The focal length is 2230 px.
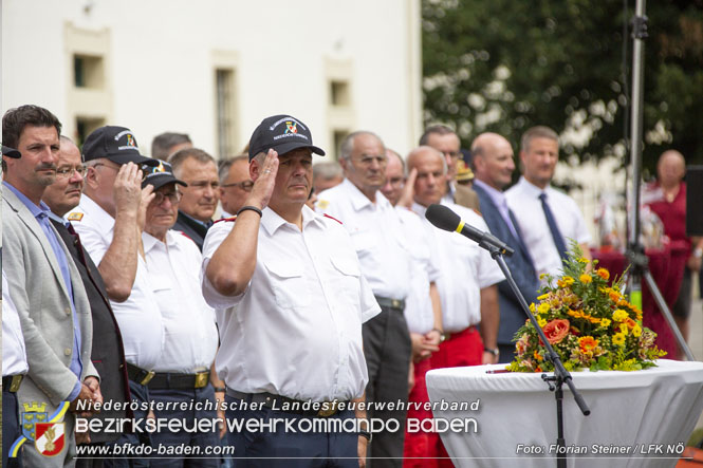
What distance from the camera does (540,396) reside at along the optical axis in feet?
28.2

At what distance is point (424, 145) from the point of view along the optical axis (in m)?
18.2

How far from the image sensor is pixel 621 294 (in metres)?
9.62

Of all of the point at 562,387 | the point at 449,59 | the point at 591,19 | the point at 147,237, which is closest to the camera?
the point at 562,387

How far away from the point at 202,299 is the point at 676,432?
3.79m

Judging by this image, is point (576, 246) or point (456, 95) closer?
point (576, 246)

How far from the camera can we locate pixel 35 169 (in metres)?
9.57

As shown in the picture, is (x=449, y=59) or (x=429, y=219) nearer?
(x=429, y=219)

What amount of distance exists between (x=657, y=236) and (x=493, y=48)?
48173mm

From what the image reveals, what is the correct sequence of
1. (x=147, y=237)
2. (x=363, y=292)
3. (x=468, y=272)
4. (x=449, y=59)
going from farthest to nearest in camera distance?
(x=449, y=59) > (x=468, y=272) > (x=147, y=237) > (x=363, y=292)

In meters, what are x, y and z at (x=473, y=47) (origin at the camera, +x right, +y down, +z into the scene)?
(3.94, -6.06, 72.12)

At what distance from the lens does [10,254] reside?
887 centimetres

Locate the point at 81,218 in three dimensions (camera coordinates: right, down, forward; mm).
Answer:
(-1400, -82, 11555)

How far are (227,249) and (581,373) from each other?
4.83 ft

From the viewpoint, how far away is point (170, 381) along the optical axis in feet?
37.6

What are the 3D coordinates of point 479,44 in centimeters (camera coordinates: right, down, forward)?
(406, -601, 7069)

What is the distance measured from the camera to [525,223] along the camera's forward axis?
668 inches

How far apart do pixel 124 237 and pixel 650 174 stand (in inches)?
1477

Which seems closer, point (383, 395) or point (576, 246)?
point (576, 246)

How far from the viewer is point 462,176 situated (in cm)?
1920

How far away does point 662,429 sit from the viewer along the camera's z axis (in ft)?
28.9

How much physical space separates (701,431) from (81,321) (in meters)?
4.72

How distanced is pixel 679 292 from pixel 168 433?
12.6m
